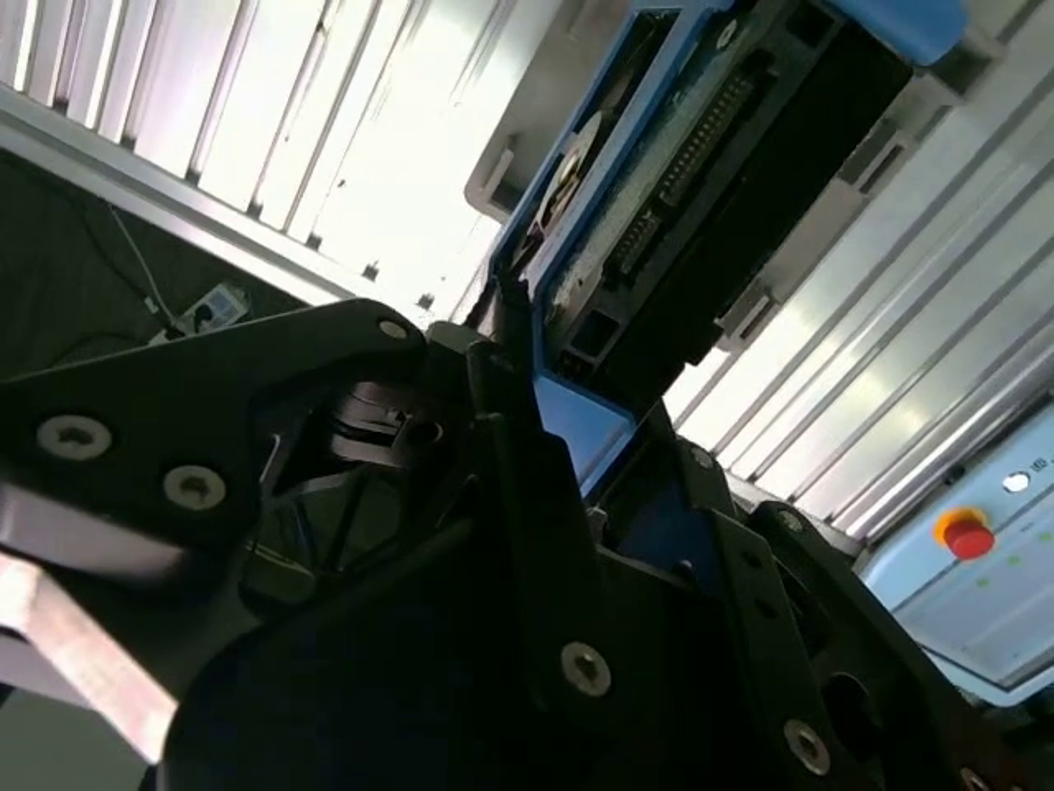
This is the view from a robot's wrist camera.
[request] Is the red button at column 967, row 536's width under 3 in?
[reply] yes
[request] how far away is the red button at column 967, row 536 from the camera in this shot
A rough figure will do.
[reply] 45 cm
